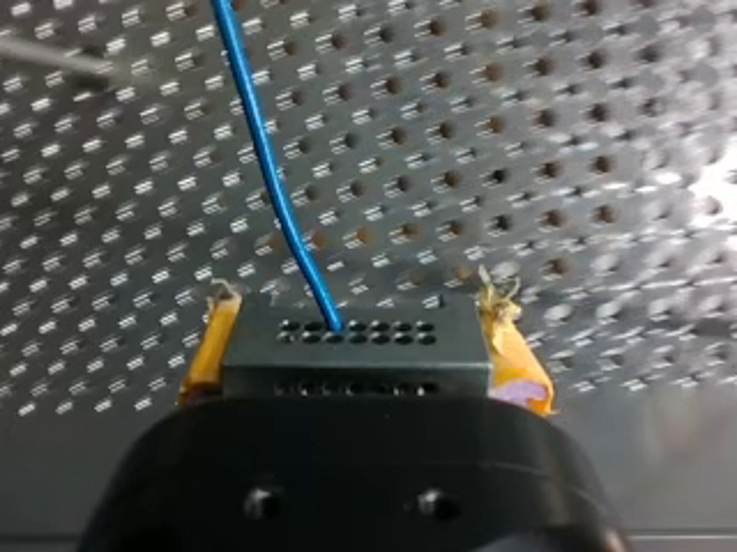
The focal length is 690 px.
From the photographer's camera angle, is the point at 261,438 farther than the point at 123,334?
No

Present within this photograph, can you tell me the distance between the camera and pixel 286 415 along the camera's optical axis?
86 millimetres

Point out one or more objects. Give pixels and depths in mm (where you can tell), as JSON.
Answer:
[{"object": "thin blue cable", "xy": [266, 162]}, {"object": "small black rectangular connector block", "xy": [358, 350], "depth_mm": 111}, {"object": "perforated metal bench", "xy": [616, 139], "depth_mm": 289}]

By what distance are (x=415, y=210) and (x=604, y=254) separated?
83 mm

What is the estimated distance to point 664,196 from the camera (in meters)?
0.291

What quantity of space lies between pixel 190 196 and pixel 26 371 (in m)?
0.130

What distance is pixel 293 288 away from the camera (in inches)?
12.67

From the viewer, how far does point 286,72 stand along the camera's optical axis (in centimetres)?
30.3

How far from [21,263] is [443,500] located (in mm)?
328

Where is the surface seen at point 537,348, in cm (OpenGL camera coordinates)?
(7.6, -3.2, -31.0)

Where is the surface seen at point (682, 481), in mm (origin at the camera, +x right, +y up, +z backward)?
(140, -92, -310)

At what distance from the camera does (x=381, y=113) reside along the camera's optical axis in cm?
30.0

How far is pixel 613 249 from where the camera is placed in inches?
11.72

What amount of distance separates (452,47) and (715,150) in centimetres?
11.4

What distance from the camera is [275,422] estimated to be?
0.279 ft

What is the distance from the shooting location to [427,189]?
30.4 centimetres

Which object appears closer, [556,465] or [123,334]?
[556,465]
